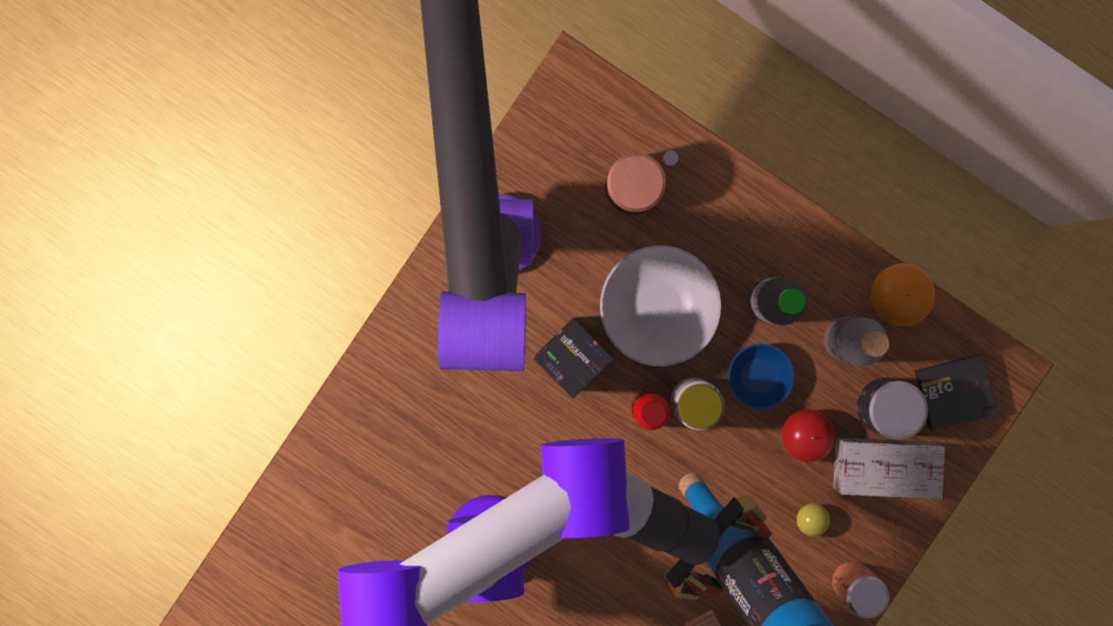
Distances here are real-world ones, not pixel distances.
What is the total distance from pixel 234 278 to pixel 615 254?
0.855m

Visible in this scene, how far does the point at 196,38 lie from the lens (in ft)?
10.076

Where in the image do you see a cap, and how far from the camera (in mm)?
(670,158), 2458 mm

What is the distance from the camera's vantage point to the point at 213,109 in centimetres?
307.2

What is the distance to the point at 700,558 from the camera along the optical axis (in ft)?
6.814

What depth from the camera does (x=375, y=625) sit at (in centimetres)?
188.7

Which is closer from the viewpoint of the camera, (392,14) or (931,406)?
(931,406)

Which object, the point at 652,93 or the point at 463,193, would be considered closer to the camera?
the point at 463,193

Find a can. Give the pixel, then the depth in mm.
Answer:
(635, 183), 2361 mm

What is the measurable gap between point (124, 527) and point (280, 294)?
1.508 ft

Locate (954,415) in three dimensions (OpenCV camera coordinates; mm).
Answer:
(518, 133, 2447)

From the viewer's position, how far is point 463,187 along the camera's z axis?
193.4cm

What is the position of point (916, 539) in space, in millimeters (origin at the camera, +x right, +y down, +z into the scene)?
(475, 299, 2475)

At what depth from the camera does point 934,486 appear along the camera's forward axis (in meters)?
2.399

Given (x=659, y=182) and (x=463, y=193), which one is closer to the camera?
(x=463, y=193)

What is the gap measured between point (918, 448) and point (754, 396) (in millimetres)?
223

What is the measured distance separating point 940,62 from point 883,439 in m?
0.509

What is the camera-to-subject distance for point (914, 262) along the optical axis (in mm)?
3075

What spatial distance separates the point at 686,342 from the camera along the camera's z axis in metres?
2.450
